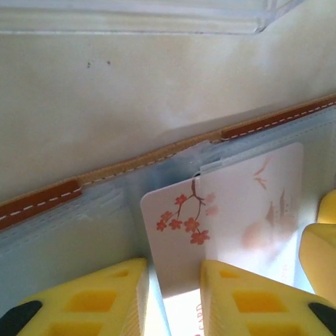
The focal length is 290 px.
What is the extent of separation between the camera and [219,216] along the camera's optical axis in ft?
0.312

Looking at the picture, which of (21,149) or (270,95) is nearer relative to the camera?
(21,149)

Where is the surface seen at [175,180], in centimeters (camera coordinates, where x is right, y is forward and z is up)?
(0.2, 8.5, -0.4)

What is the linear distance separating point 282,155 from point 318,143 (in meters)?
0.018

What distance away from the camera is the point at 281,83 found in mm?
90

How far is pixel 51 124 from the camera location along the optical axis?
0.225 feet

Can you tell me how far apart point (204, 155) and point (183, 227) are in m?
0.023

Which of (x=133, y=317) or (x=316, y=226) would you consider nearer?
(x=133, y=317)

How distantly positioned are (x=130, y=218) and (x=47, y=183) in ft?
0.083

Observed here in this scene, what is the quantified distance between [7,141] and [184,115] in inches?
1.78

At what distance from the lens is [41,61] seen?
6.3 cm

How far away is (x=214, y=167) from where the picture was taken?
0.088 metres

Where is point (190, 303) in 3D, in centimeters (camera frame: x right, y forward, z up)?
(0.8, 10.3, -4.9)

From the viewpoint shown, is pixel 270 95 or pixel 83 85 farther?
pixel 270 95

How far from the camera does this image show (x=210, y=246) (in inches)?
3.85

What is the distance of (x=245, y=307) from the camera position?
7.1 centimetres

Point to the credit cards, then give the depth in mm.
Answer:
[235, 209], 97 mm

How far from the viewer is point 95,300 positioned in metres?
0.072
